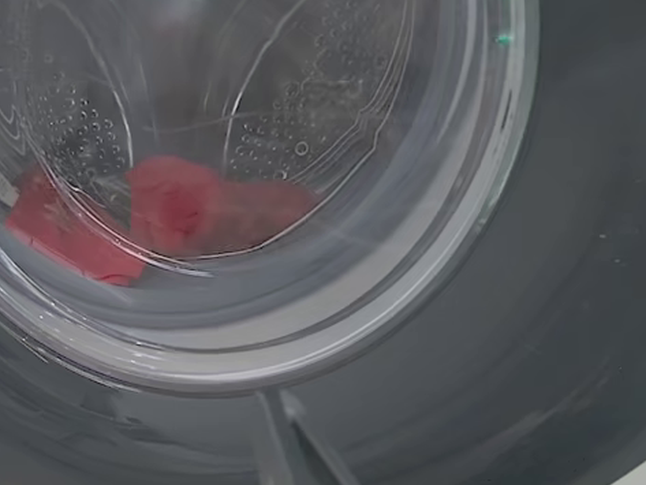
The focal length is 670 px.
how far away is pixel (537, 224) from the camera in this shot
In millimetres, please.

About 370 millimetres

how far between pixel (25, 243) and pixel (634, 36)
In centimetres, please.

About 32.2 centimetres

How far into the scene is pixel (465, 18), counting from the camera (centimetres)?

About 37.4 centimetres

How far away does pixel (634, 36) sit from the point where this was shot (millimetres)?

About 340 millimetres

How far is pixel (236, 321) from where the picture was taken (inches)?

About 16.1 inches

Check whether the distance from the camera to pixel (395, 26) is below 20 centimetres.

No

